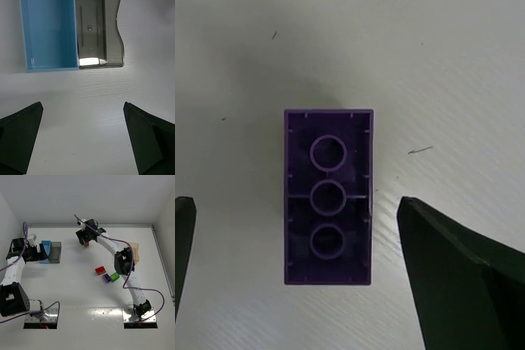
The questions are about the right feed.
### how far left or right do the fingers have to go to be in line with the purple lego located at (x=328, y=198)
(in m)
Right by 0.012 m.

